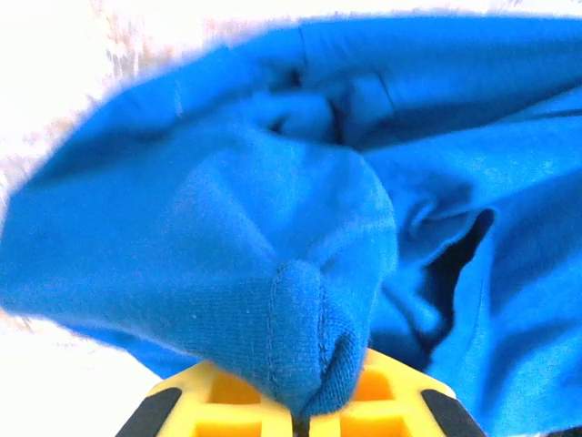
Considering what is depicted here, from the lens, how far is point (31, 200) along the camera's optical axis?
0.562ft

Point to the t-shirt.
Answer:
(227, 228)

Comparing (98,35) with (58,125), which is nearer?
(58,125)

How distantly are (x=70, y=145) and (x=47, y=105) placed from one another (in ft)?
0.143

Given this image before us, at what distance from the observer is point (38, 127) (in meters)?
0.205

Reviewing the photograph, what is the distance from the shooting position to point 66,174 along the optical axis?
0.185 m

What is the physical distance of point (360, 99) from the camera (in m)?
0.184

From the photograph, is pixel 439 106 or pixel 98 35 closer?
pixel 439 106

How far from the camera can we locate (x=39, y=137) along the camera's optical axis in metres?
0.204

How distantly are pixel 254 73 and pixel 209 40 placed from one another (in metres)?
0.113

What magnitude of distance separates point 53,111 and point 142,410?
0.708 feet

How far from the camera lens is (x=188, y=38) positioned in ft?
0.879

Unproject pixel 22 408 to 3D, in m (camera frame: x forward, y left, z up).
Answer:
(0.171, 0.132, -0.091)

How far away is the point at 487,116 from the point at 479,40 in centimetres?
3.6

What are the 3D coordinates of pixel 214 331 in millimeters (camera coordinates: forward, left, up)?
(72, 16, -23)

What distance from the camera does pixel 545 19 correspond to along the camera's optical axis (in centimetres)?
16.0

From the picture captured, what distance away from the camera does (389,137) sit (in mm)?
185

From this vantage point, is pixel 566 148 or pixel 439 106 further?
pixel 439 106
